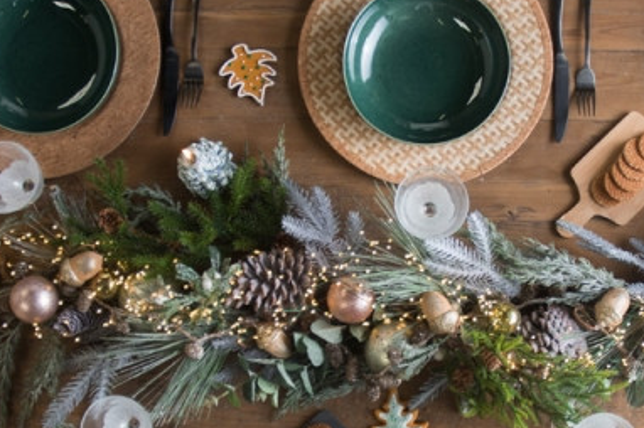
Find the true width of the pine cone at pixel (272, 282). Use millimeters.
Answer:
73 millimeters
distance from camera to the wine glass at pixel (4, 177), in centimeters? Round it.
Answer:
144 centimeters
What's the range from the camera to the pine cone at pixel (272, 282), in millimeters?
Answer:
1398 millimeters
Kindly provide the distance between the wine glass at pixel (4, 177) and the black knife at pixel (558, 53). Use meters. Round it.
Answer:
0.71 meters
